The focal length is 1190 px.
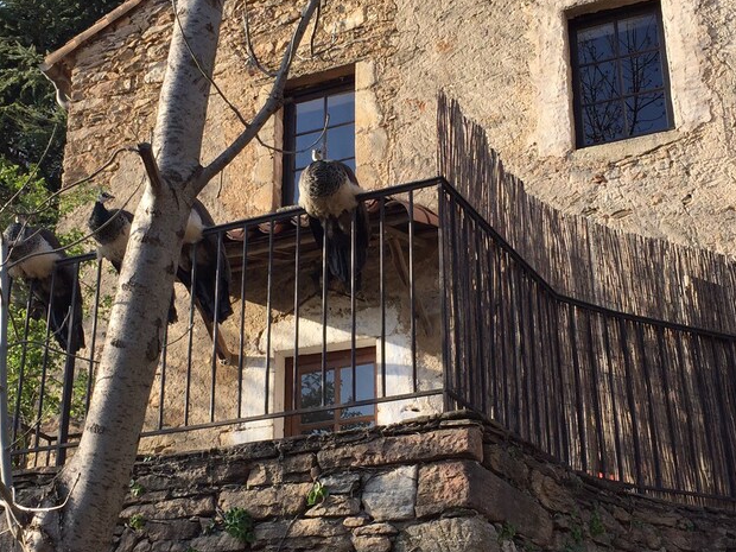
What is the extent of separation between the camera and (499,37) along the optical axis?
28.6 ft

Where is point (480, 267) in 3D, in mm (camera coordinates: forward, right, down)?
(5313, 501, -35)

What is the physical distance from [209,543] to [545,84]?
186 inches

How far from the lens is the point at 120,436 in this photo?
4.05 meters

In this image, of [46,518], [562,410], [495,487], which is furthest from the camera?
[562,410]

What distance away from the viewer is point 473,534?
4.43 m

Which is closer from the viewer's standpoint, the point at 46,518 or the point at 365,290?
the point at 46,518

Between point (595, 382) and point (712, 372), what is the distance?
2.75ft

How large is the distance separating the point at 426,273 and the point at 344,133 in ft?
5.32

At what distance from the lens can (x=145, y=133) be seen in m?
9.57

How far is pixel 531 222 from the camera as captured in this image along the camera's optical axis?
264 inches

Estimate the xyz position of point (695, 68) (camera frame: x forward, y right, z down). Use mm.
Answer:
(8156, 2217, -1405)

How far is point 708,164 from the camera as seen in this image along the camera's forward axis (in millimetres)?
7856

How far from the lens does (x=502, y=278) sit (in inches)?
215

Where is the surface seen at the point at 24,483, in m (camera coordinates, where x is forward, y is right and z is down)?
(5.30, -1.55, 0.94)

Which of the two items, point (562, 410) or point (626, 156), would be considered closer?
point (562, 410)

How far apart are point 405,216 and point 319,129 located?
2077 mm

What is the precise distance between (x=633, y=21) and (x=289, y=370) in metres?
3.52

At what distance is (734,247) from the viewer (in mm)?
7601

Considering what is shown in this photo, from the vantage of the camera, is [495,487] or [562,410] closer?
[495,487]

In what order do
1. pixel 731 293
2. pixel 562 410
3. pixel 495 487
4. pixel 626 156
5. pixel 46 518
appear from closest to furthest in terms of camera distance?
pixel 46 518 → pixel 495 487 → pixel 562 410 → pixel 731 293 → pixel 626 156

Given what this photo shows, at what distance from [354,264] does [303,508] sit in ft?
4.33

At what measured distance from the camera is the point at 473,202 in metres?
6.38
